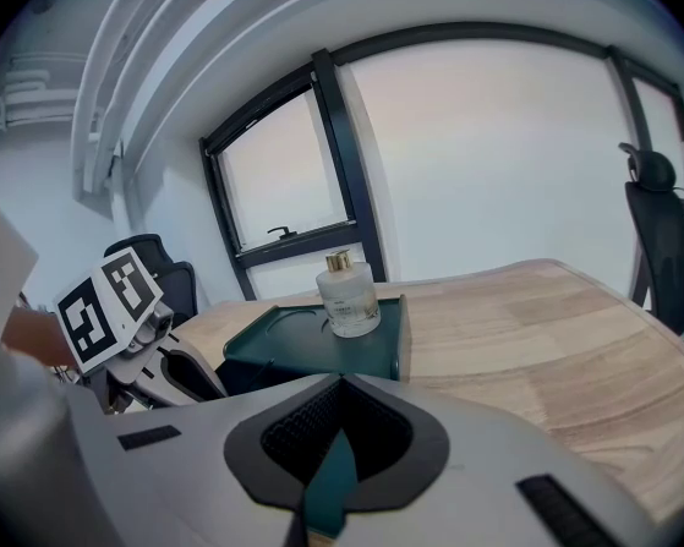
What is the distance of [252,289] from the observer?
1165 millimetres

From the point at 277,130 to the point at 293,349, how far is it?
1.039m

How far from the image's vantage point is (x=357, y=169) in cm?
68.2

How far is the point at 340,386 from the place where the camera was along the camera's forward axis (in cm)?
9.4

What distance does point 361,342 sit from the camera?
0.640 feet

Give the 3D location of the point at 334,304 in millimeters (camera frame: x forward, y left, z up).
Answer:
(198, 8, -33)

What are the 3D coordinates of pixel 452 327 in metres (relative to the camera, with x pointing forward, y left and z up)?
(0.266, -0.179, -0.087)

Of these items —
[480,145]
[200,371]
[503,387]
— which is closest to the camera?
[503,387]

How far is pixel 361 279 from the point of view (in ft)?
0.644

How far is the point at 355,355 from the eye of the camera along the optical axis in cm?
17.7

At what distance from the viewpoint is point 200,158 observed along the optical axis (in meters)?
0.888

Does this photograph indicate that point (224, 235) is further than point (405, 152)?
Yes

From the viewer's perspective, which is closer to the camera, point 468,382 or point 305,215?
point 468,382

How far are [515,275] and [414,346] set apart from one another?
335mm

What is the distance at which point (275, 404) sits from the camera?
2.66 inches

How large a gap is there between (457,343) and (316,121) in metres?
0.988

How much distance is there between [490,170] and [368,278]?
804 millimetres
